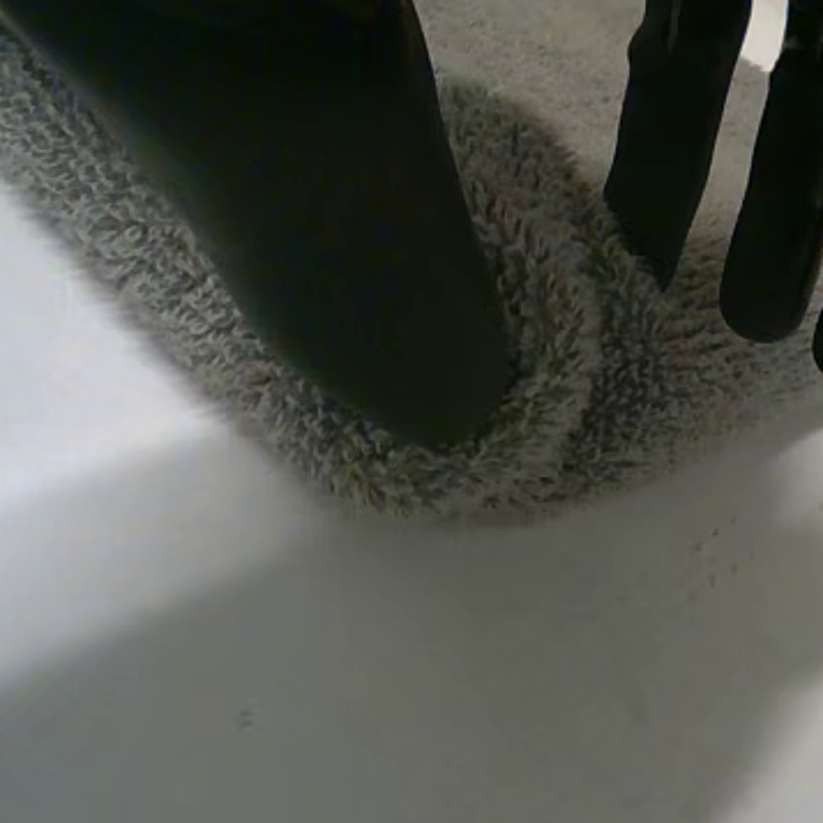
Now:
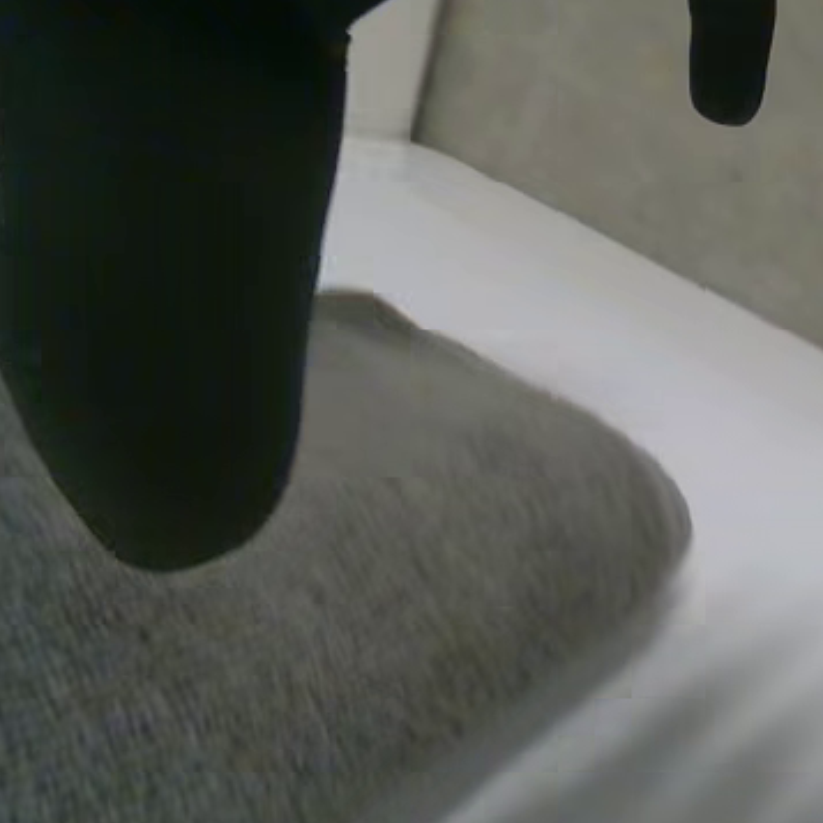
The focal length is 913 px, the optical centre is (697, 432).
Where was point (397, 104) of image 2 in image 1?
out of view
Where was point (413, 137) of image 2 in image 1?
out of view
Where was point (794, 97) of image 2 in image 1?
out of view
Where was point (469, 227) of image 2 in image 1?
out of view
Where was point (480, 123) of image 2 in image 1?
out of view
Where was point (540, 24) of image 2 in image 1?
out of view
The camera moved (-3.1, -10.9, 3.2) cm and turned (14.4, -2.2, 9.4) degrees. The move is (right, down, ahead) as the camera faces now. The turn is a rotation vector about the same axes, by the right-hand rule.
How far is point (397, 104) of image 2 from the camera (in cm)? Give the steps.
In image 1: out of view, so can't triangulate
Estimated depth ≈ 88.6 cm
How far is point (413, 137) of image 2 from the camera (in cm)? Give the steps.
In image 1: out of view, so can't triangulate
Estimated depth ≈ 91.6 cm
